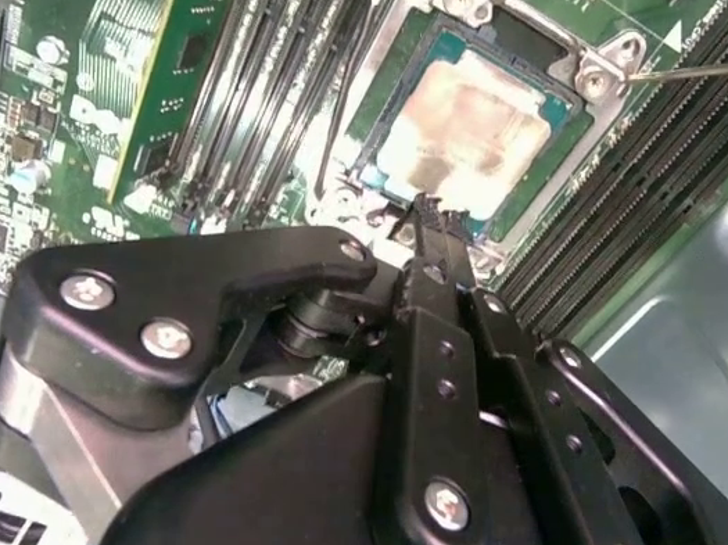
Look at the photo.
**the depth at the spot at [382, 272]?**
12.4 cm

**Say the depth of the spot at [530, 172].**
17.5 cm

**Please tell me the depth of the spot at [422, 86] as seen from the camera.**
15.9 cm

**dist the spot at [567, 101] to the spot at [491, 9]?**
3.5 cm

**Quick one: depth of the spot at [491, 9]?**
14.9 cm

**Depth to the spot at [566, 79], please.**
15.7 cm

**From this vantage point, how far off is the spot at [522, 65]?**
15.6 cm

